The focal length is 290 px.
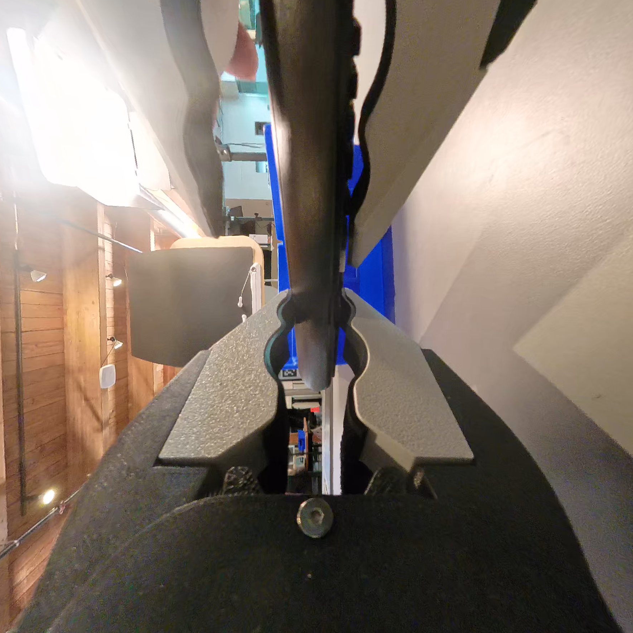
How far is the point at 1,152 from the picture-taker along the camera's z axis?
2.50 meters

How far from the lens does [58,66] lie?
498 millimetres

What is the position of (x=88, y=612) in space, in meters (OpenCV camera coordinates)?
(-0.032, 0.042, 0.039)

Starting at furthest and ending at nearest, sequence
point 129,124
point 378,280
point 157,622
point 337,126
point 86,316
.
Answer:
point 86,316
point 129,124
point 378,280
point 337,126
point 157,622

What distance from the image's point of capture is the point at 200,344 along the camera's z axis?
69.7cm

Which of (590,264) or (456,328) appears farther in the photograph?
(456,328)

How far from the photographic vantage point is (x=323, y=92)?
0.205 feet

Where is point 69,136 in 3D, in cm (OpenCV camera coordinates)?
(-43.0, -31.1, 51.0)

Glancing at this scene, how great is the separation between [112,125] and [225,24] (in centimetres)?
75.8

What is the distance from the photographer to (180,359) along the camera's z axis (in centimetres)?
71.6

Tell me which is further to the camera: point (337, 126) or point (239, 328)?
point (239, 328)

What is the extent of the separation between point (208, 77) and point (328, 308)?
77 mm

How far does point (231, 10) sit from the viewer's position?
0.316 feet

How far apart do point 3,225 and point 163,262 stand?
3.08m

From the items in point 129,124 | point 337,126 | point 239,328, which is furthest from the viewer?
point 129,124

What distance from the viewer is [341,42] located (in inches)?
2.22

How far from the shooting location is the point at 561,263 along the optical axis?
0.09m

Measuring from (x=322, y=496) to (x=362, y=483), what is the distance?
0.24 m

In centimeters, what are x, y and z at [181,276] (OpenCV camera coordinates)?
(-32.5, -9.4, 69.7)

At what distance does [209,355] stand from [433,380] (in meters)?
0.07

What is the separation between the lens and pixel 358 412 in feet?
0.24

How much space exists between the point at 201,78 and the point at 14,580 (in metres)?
4.38
